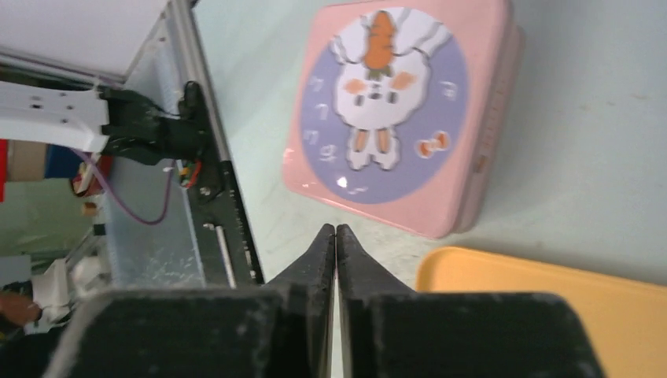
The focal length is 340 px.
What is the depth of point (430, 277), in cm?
30.6
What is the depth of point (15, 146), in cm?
69.9
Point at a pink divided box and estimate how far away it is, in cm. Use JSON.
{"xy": [410, 64], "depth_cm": 26.3}
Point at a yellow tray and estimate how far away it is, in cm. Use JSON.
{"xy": [619, 305], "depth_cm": 22.4}
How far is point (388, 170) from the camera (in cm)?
27.3
